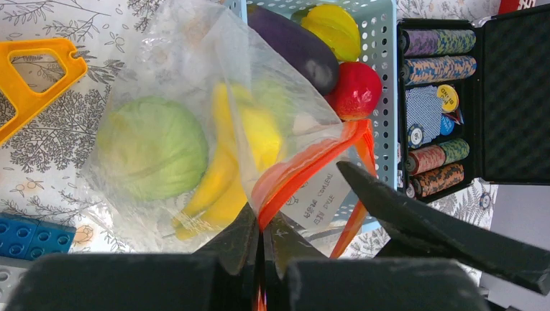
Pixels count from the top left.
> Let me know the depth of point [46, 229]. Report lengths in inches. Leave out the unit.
10.9
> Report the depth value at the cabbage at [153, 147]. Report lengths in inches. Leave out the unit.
10.9
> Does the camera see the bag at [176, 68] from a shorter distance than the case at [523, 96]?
Yes
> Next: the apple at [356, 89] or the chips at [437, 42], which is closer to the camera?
apple
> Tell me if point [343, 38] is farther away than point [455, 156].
No
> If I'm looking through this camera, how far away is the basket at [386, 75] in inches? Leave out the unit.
15.9
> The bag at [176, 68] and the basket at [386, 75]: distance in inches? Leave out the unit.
10.2
